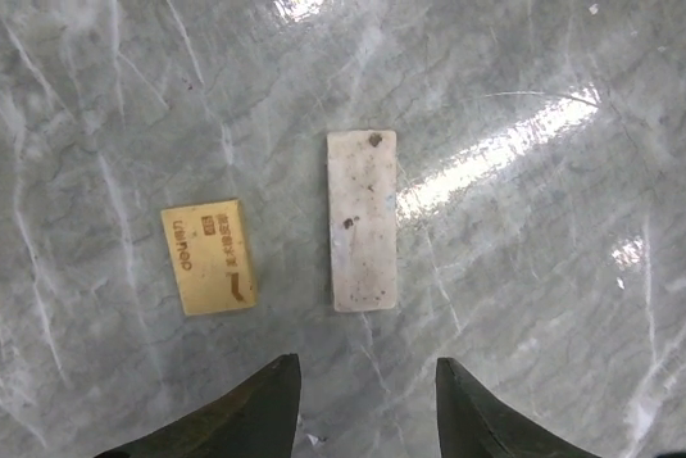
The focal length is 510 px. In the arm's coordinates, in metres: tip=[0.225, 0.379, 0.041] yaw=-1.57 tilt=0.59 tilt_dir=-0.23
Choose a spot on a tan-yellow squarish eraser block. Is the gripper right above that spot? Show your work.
Tan-yellow squarish eraser block: at (207, 237)
Where the gripper would land: (356, 335)
Offset right in the picture ~ -0.044 m
Offset up in the picture ~ 0.037 m
Picture right, in the arm's axes = (cos(yaw), sin(yaw)) = (cos(-1.57), sin(-1.57)) = (0.001, -1.000)
Picture up, in the arm's axes = (-sin(yaw), cos(yaw)) = (1.000, 0.001)
Move = offset right * picture right + offset up * picture up = -0.044 * (0.001, -1.000) + 0.037 * (1.000, 0.001) = (0.037, 0.044) m
New position = tip + move = (0.225, 0.379) + (0.037, 0.044) = (0.262, 0.423) m
Length of the move = sqrt(0.037**2 + 0.044**2) = 0.057 m
Lined up (within 0.02 m)? 0.057 >= 0.02, so no
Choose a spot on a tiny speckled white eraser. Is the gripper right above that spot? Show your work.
Tiny speckled white eraser: at (360, 154)
Where the gripper would land: (356, 335)
Offset right in the picture ~ 0.001 m
Offset up in the picture ~ 0.060 m
Picture right, in the arm's axes = (cos(yaw), sin(yaw)) = (cos(-1.57), sin(-1.57)) = (0.001, -1.000)
Picture up, in the arm's axes = (-sin(yaw), cos(yaw)) = (1.000, 0.001)
Move = offset right * picture right + offset up * picture up = 0.001 * (0.001, -1.000) + 0.060 * (1.000, 0.001) = (0.060, -0.001) m
New position = tip + move = (0.225, 0.379) + (0.060, -0.001) = (0.285, 0.378) m
Length of the move = sqrt(0.060**2 + (-0.001)**2) = 0.060 m
Lined up (within 0.02 m)? 0.060 >= 0.02, so no
